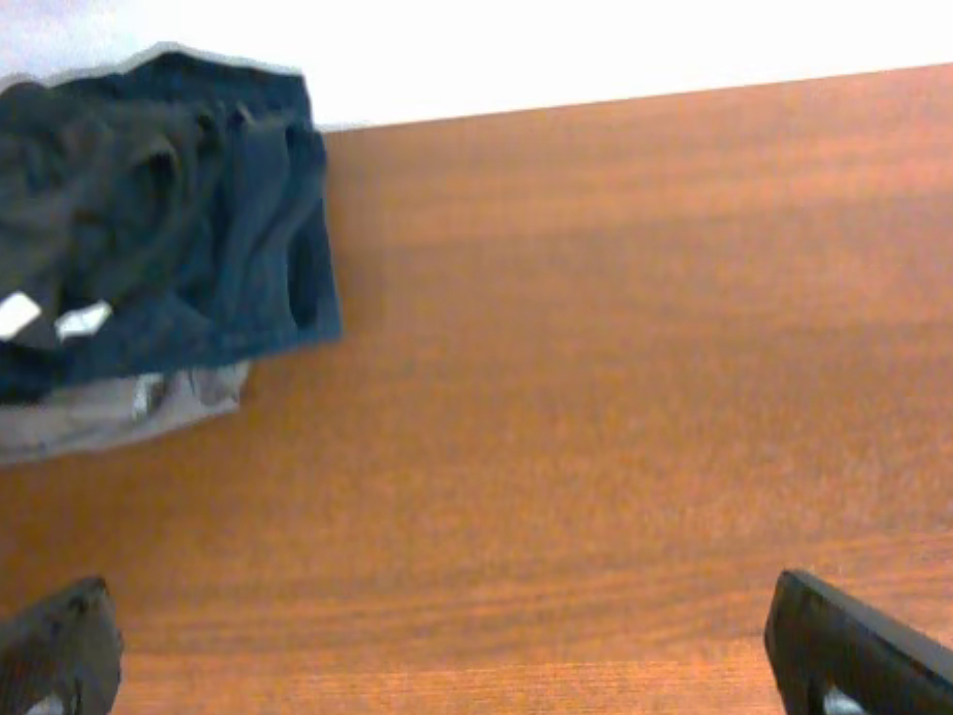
If the hand keeps moving straight where it points, how far until the fingertips are level with the cloth near column 187, row 286, in cm? Tell me briefly.

27.6 centimetres from the fingertips.

From the wrist camera view, is the cloth near column 187, row 286 on the gripper's left side?

yes

